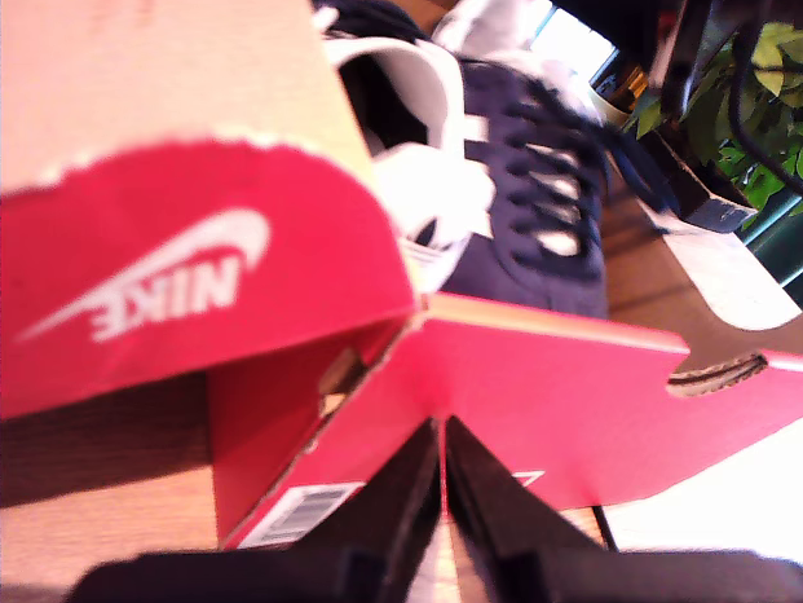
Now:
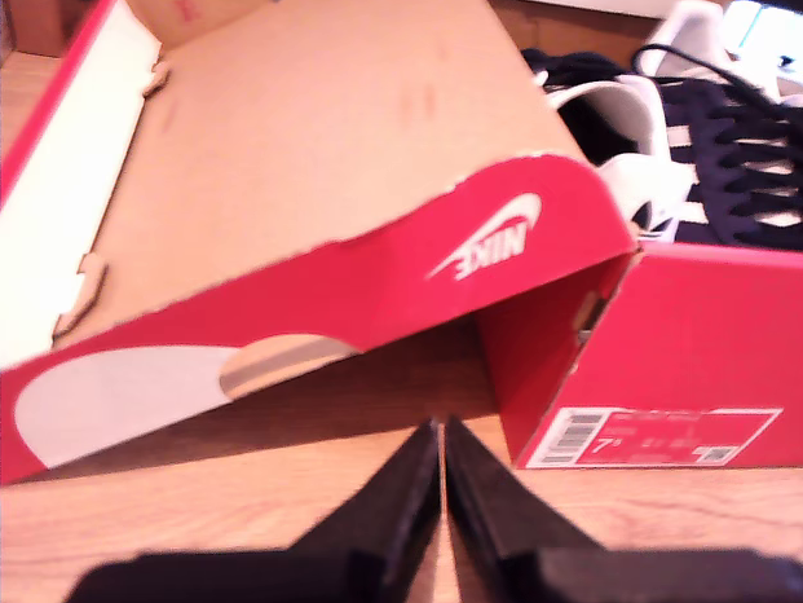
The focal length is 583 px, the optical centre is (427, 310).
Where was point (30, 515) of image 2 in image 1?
out of view
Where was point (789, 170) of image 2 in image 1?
[573, 187]
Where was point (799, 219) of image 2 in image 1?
[576, 244]
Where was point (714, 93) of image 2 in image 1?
[515, 86]
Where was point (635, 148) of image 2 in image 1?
[425, 135]
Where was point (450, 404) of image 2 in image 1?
[141, 447]
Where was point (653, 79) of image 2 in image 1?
[455, 55]
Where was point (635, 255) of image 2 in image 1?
[416, 315]
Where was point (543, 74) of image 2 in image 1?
[330, 13]
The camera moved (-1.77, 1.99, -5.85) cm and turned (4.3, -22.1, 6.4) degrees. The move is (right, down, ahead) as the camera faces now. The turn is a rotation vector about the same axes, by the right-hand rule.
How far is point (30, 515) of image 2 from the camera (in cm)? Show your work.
Same point in image 1: out of view, so can't triangulate
Depth: about 18.4 cm
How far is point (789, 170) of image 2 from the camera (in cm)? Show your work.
Same point in image 1: (573, 187)
Lens distortion: small
Without the rotation = (573, 187) rotated by (-4.3, 22.1, -6.4) degrees = (831, 181)
Parallax in x = 831 - 789 = 42 px
Pixels from centre = 831 - 427 = 404 px
Depth = (focal length * move right - pixels from centre * move ahead) / parallax = (583 * (-1.77) - 404 * (-5.85)) / 42 = (-1031.91 - (-2363.4)) / 42 = 1331.49 / 42 = 31.7 cm
